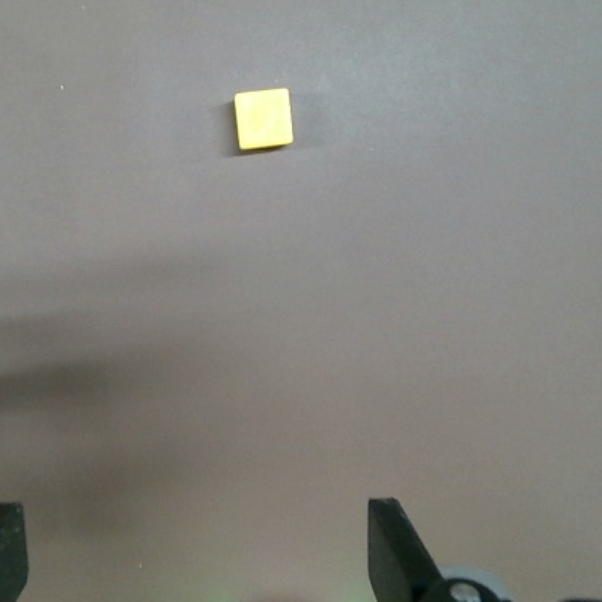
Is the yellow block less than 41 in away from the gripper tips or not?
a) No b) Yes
b

